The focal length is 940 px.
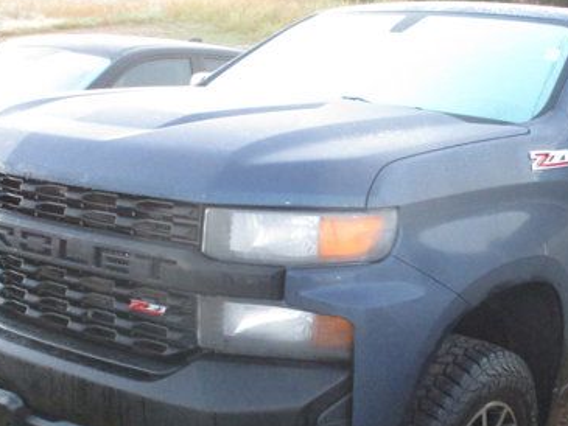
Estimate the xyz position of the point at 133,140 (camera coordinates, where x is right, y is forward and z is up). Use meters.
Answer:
(-0.36, 2.33, 0.17)

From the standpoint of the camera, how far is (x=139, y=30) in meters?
29.6

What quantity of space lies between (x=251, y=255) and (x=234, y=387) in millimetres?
296

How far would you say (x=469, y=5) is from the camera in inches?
151

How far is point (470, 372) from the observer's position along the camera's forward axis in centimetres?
239

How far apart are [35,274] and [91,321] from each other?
226 millimetres

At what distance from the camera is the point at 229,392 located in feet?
6.79

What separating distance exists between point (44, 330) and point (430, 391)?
997 mm

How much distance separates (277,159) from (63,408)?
0.80 m

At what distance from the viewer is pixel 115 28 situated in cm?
2988

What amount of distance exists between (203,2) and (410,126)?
31826 mm

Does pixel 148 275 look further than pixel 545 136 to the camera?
No

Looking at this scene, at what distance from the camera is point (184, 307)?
2.16 meters

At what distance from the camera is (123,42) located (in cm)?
608

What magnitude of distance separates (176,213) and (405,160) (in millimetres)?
573

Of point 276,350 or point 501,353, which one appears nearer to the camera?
point 276,350

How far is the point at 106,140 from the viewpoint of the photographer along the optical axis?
7.71 ft

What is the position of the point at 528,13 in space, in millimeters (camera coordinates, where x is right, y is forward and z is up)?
(947, 3661, 775)

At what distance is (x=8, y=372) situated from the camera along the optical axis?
2404mm

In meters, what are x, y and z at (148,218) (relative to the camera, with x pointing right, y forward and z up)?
(-0.31, 2.20, -0.01)
